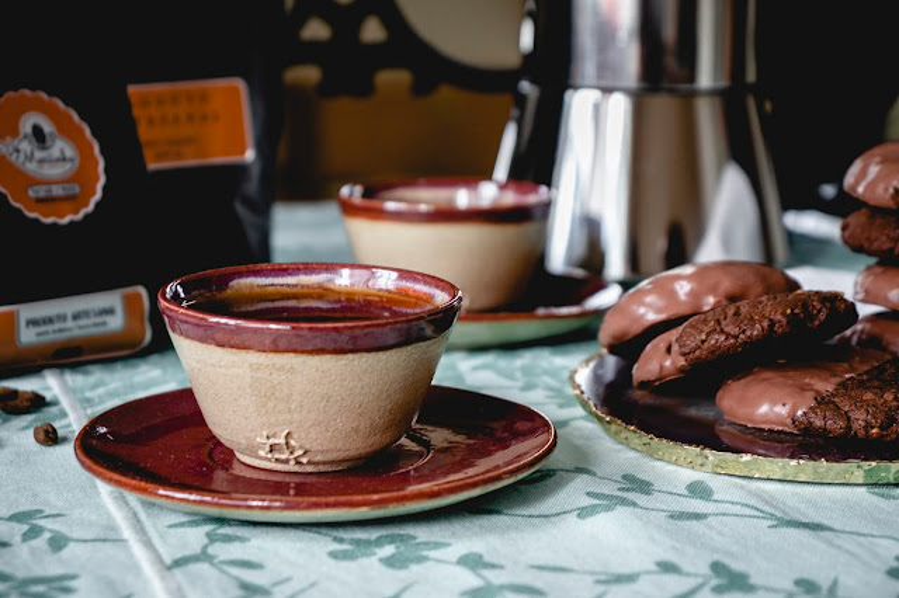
- the ceramic cup near (309, 357), width
Measure in millimeters. Number only.
= 74
- Longest side of the glazed rim of cup near (312, 330) — how long in millimeters? Number only.
= 83
- What depth would a depth sensor at the camera report for the dark red saucer near (365, 492) in millimeters? Number only.
= 447
- how long is the chocolate-covered cookie near (743, 336) actually, not in the image
Measure in millimeters. Number only.
= 71
